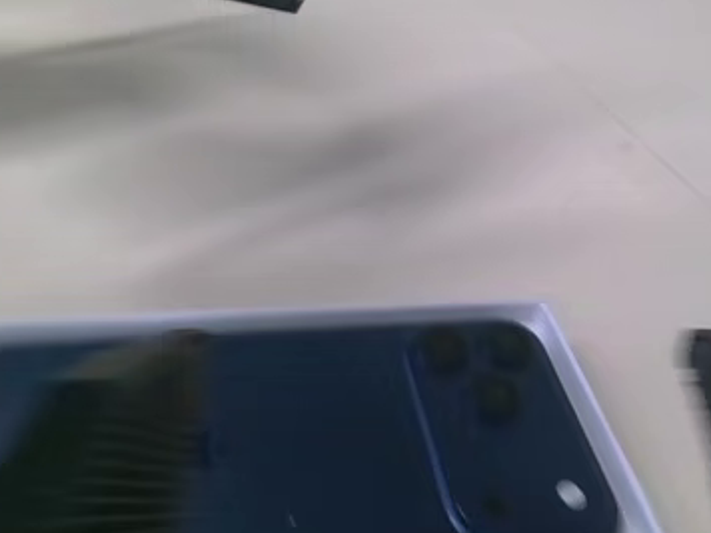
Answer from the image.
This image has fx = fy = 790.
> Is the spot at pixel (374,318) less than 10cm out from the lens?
No
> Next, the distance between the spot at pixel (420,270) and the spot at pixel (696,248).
Approx. 10.6cm
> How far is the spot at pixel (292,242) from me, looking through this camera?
Approx. 27.2cm
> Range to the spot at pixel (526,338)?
Approx. 23.5cm
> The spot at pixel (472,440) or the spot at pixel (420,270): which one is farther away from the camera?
The spot at pixel (420,270)
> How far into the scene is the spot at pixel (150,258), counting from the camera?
Approx. 26.0cm
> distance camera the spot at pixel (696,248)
Approx. 28.7cm
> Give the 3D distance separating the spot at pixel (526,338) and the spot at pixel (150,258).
Approx. 12.3cm
